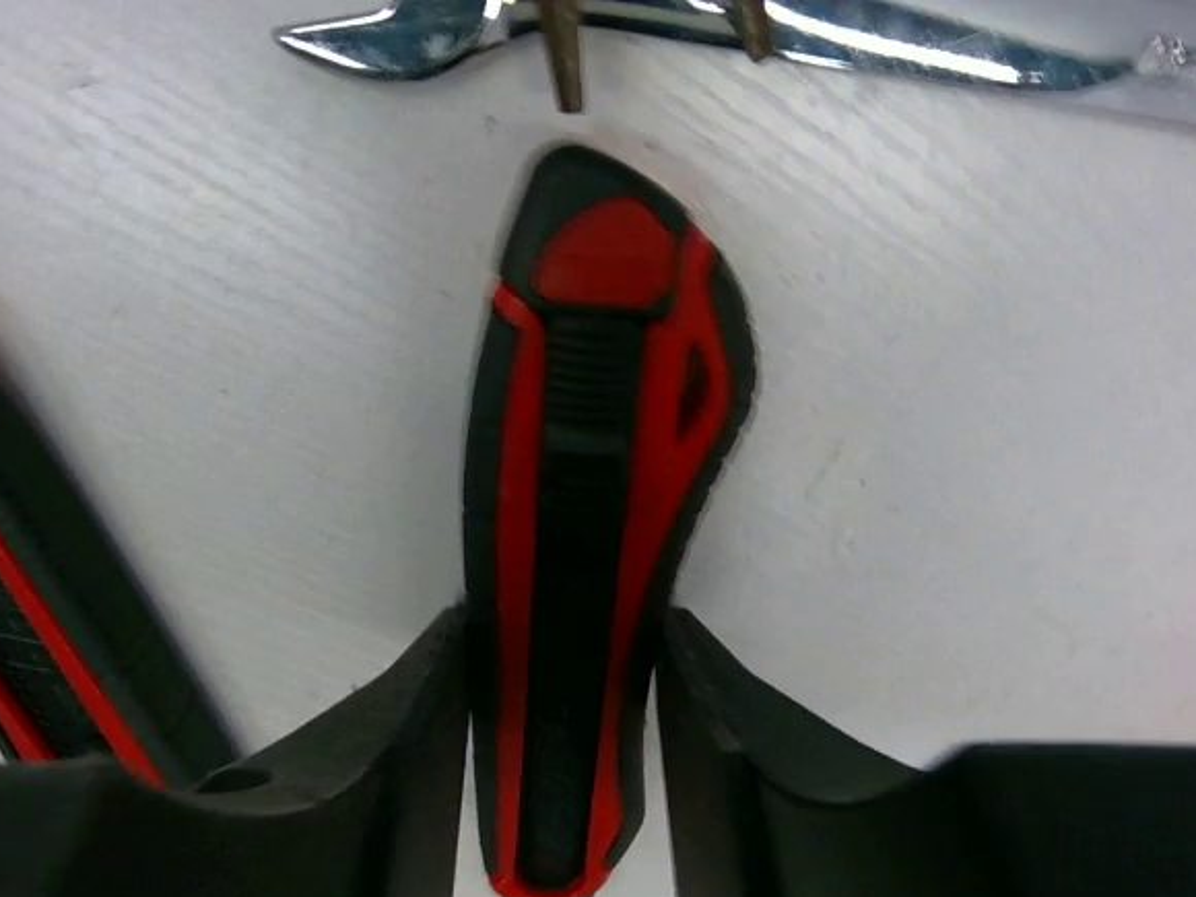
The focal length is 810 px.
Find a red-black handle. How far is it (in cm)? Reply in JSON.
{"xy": [592, 415], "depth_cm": 11.3}
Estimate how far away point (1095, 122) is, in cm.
10.9
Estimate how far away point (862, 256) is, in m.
0.118
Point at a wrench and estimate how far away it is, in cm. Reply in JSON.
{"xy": [891, 52], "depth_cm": 10.4}
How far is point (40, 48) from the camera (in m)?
0.104
